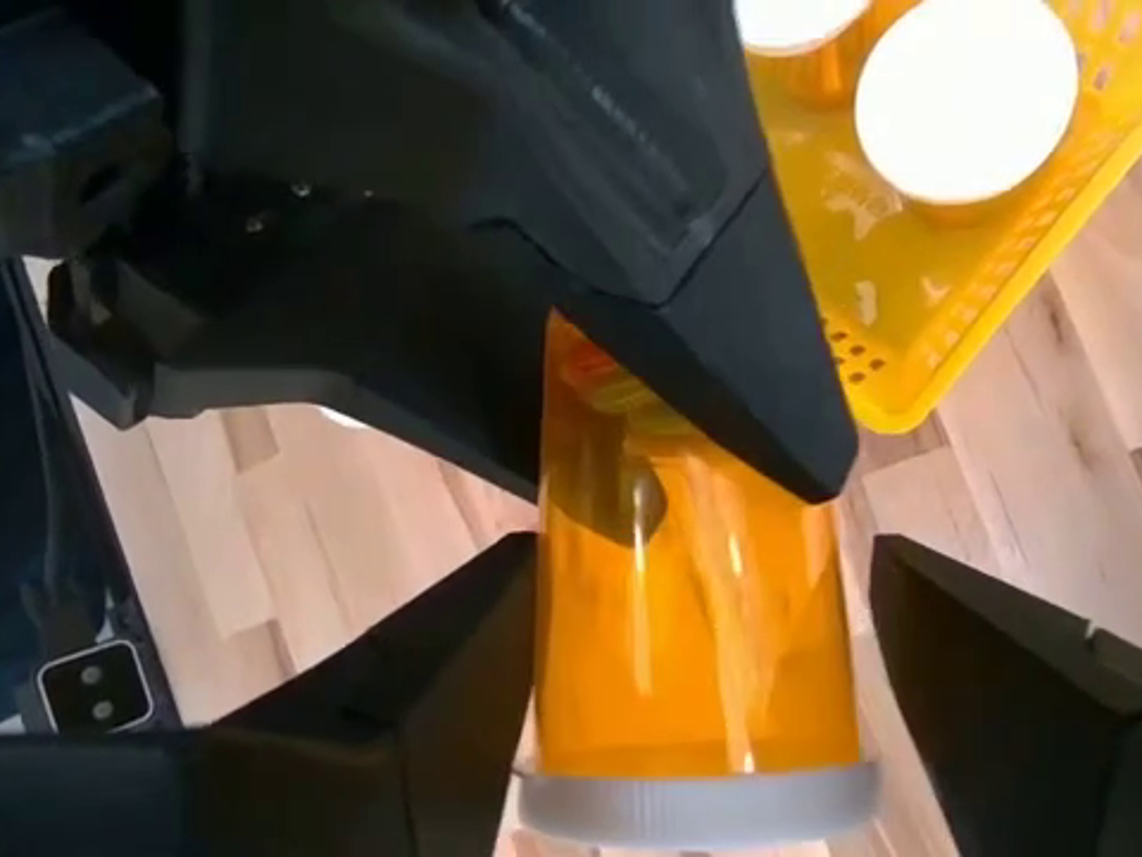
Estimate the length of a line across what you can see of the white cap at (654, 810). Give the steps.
Physical size ≈ 4.0 cm
Opposite edges: (522, 815), (876, 803)
Size in pixels = √((876 - 522)² + (815 - 803)²) = 354 px
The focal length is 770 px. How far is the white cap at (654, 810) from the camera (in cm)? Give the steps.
Depth = focal length × physical size / size in pixels = 770 × 4.0 / 354 = 8.7 cm
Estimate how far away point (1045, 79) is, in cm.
16.2
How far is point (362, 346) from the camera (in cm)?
11.9
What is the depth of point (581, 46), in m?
0.07
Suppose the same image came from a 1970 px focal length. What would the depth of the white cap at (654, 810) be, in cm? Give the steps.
Depth = focal length × physical size / size in pixels = 1970 × 4.0 / 354 = 22.3 cm
